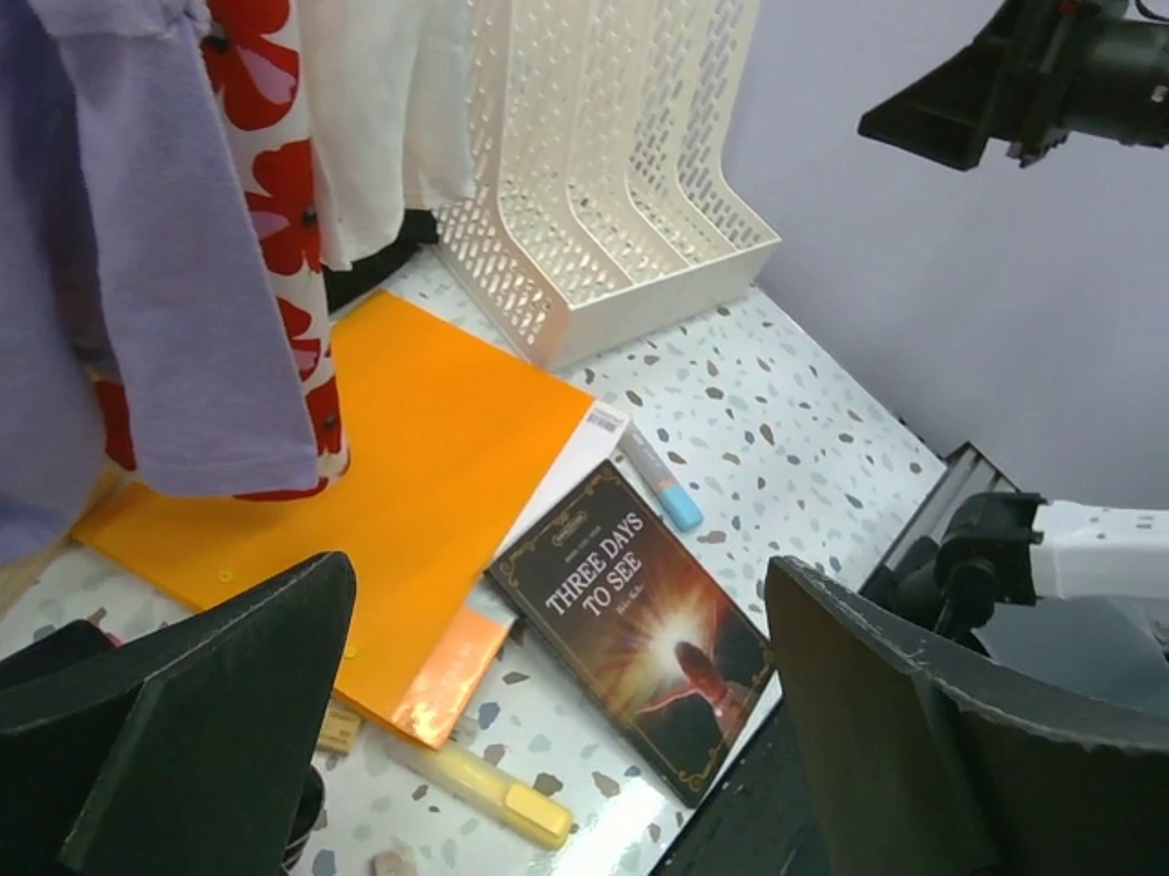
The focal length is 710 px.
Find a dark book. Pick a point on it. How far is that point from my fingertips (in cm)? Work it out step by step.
Where the fingertips would meet: pixel (556, 561), depth ≈ 14.8 cm
Dark book: pixel (663, 648), depth ≈ 50.4 cm
Ahead = object depth − fingertip depth = 50.4 − 14.8 = 35.6 cm
Right of the fingertips ≈ 5.6 cm
Down from the fingertips ≈ 12.1 cm
Total distance = √(ahead² + right² + down²) = √(35.6² + 5.6² + 12.1²) = 38.0 cm
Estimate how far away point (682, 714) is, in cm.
48.7
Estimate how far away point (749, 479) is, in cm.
67.4
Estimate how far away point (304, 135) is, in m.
0.254
